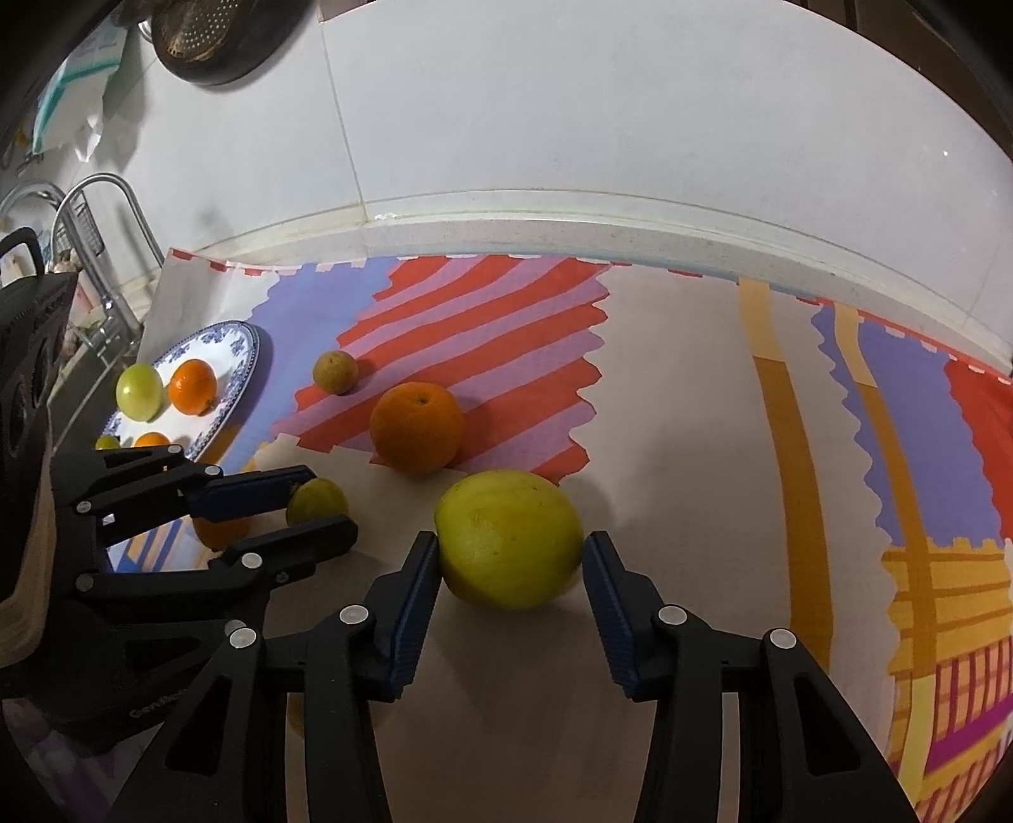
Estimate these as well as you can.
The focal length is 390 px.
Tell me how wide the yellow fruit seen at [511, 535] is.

It's about 4.5 cm across.

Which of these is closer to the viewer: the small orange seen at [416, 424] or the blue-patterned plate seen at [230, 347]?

The small orange is closer to the camera.

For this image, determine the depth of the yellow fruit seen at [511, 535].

10.9 cm.

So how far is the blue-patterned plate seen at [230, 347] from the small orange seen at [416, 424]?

About 23.9 cm apart.

